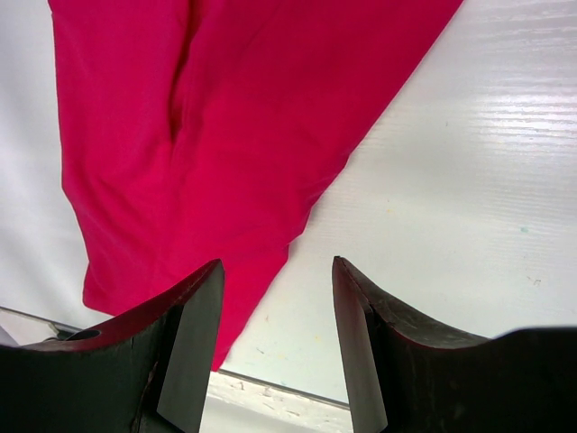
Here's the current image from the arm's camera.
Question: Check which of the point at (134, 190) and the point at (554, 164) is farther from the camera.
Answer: The point at (134, 190)

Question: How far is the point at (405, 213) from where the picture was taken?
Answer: 240 millimeters

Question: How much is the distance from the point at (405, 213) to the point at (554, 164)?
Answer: 86 millimeters

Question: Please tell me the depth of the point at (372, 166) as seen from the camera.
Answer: 227 millimeters

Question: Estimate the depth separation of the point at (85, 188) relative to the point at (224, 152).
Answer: 65 millimeters

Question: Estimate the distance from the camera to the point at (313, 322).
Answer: 349 millimeters

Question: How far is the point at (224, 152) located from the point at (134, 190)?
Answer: 110 millimeters

